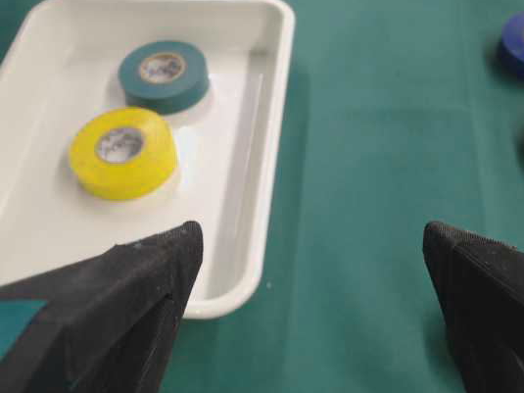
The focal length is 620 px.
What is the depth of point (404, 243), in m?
0.43
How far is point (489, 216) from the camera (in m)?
0.44
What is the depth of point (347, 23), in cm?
56.7
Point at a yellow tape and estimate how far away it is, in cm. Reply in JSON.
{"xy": [122, 153], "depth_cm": 46.3}
